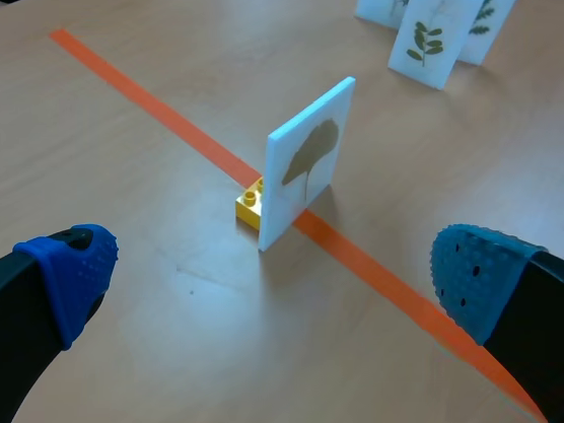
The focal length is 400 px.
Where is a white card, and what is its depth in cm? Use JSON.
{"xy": [445, 3], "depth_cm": 35.3}
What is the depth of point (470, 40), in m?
0.417
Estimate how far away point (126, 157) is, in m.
0.342
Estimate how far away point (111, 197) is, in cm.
31.8
